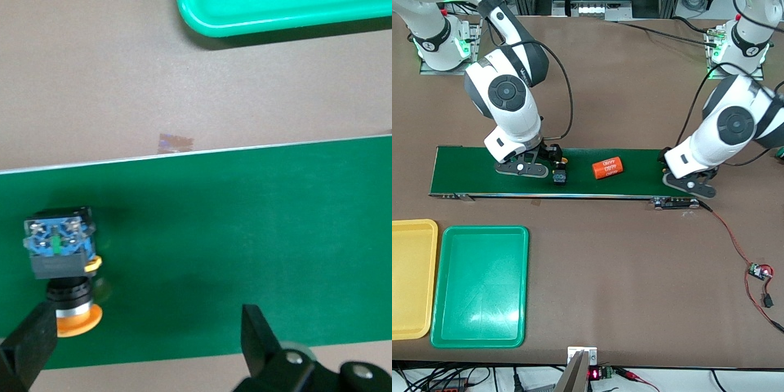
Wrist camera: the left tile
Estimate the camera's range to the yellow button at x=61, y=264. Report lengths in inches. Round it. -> Around 7 in.
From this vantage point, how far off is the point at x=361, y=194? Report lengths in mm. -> Roughly 220 mm from the viewpoint.
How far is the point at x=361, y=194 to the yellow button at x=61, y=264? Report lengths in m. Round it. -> About 0.20 m, straight-line.
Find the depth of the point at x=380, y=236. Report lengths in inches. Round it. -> Its depth is about 9 in.
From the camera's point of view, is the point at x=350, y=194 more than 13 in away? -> No
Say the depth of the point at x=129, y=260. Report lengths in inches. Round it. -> 8 in, roughly.
